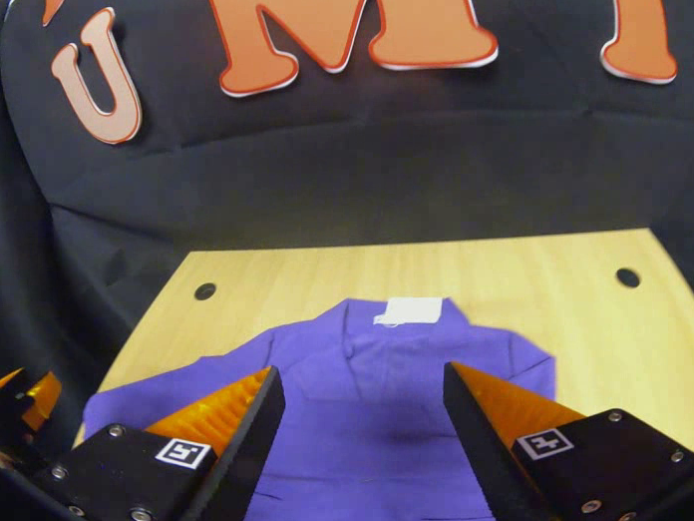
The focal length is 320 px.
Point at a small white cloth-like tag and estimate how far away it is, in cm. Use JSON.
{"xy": [409, 310], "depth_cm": 48.7}
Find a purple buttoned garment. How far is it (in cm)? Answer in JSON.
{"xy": [360, 370], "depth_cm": 40.6}
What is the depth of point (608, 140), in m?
0.35
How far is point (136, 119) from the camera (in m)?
0.42
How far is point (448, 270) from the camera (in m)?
0.56
